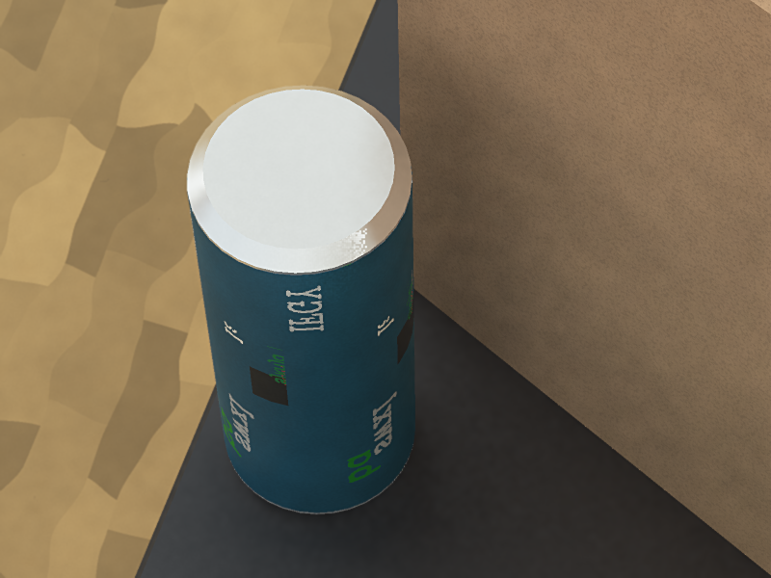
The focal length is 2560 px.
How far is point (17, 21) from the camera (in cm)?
158.1
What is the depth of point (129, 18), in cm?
158.1
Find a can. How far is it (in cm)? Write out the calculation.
Location: (308, 293)
Endpoints: (203, 302), (413, 297)
Apparent span = sqrt((413 - 203)**2 + (302 - 297)**2) = 210 px
Physical span ~ 5.2 cm
Distance from the camera = focal length * physical span / apparent span = 2560 * 5.2 / 210 = 63.4 cm
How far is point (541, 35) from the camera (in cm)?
58.7
